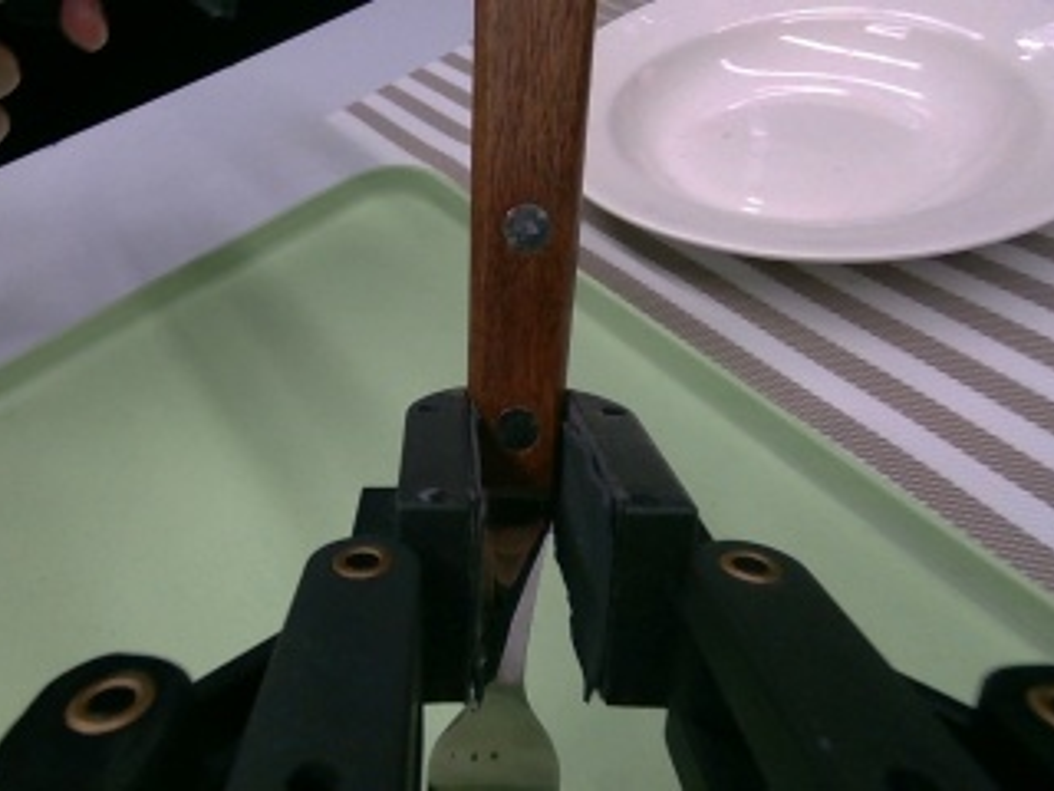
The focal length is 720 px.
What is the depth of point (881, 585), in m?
0.183
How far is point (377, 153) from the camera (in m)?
0.375
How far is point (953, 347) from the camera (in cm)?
22.9
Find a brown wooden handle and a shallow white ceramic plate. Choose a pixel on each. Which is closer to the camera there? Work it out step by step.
Brown wooden handle: at (535, 34), depth ≈ 7.5 cm
Shallow white ceramic plate: at (877, 130), depth ≈ 29.6 cm
Depths: 7.5 < 29.6
Closer to the camera: brown wooden handle
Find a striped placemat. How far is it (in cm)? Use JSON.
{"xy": [956, 360], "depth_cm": 22.5}
